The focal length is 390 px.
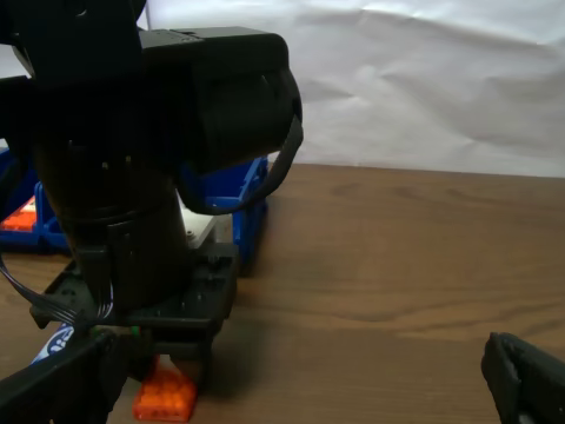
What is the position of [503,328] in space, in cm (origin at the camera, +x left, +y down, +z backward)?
(-18.9, 9.9, -31.4)

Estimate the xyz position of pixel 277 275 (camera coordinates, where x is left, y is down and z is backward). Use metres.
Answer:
(0.005, 0.063, -0.384)

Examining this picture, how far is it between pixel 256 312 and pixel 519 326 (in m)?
0.23

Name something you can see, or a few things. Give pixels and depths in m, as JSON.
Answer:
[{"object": "table", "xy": [429, 271], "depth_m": 0.382}, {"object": "white sheet", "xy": [464, 83], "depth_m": 0.519}, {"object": "box", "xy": [164, 395], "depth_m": 0.256}]

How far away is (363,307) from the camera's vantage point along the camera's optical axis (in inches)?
13.44

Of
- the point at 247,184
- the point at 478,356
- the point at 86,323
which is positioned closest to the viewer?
the point at 86,323

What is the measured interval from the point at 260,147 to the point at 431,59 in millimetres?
427

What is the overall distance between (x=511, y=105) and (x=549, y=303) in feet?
1.01

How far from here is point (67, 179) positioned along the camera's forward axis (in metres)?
0.17

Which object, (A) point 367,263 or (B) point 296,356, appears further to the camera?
(A) point 367,263

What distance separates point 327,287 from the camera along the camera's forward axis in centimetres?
36.5

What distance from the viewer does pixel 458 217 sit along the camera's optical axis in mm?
471

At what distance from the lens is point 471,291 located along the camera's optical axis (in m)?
0.36

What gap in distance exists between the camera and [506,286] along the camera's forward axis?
35.9cm

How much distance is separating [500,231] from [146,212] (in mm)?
416

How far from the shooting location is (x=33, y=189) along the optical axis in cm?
48.5

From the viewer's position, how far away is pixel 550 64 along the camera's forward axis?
490 mm

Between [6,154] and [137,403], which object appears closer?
[137,403]
